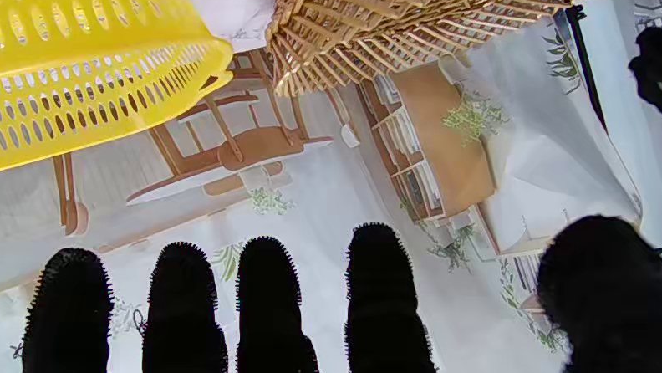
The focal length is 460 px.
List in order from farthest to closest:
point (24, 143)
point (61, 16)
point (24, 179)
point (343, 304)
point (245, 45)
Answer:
point (343, 304) > point (24, 179) > point (245, 45) > point (24, 143) > point (61, 16)

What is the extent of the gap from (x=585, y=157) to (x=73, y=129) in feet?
4.28

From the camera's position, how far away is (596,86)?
1.50 meters

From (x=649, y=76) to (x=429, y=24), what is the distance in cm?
23.7

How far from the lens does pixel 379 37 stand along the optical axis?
18.22 inches

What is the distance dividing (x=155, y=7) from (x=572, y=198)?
4.151 ft

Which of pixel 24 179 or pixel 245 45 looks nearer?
pixel 245 45

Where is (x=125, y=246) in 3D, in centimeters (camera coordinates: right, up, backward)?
(-28.9, -8.4, -61.5)

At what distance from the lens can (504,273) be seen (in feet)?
3.66

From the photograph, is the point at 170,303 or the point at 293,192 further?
the point at 293,192

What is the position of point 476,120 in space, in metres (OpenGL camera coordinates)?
(0.346, 0.159, -1.147)

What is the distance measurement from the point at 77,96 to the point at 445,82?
3.250 feet

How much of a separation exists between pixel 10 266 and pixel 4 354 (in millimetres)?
107

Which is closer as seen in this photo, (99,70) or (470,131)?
(99,70)

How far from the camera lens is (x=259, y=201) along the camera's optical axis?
2.395 feet

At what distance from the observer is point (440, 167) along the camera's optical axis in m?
1.07

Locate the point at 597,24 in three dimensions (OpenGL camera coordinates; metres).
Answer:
(0.863, 0.527, -1.589)

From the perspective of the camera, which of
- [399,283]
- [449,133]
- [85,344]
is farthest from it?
[449,133]

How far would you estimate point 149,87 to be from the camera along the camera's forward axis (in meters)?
0.29

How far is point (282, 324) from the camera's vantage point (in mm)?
104

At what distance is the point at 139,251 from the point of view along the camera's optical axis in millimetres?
621

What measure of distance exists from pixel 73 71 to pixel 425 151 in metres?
0.88

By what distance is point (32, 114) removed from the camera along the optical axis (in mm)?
266
